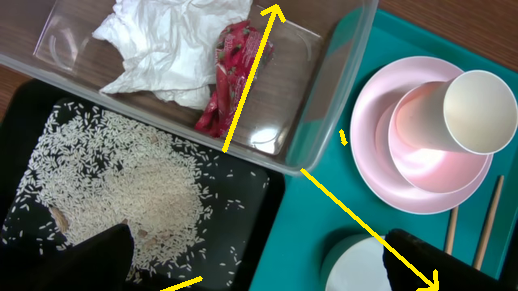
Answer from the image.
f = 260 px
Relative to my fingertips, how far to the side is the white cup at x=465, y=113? Right 8.2 inches
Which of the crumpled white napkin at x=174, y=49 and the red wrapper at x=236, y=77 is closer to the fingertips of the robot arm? The red wrapper
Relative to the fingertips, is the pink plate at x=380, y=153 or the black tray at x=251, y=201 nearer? The black tray
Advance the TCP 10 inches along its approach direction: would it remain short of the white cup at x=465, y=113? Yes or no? No
